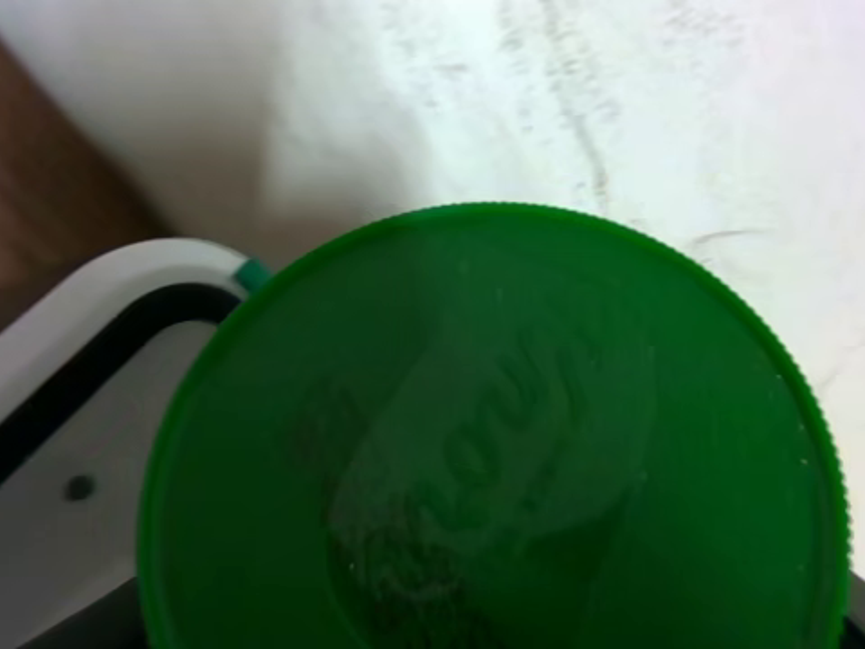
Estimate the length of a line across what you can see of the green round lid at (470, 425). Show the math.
True size: about 7.4 cm
Edge pixels: (162, 427), (823, 424)
Size in pixels = sqrt((823 - 162)^2 + (427 - 424)^2) = 661 px
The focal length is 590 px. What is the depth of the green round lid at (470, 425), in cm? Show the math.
Depth = focal length * true size / size in pixels = 590 * 7.4 / 661 = 6.6 cm
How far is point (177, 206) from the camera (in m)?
0.19
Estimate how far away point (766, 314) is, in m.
0.16
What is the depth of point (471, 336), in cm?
7.3
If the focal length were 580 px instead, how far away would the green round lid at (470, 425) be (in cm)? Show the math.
Depth = focal length * true size / size in pixels = 580 * 7.4 / 661 = 6.5 cm
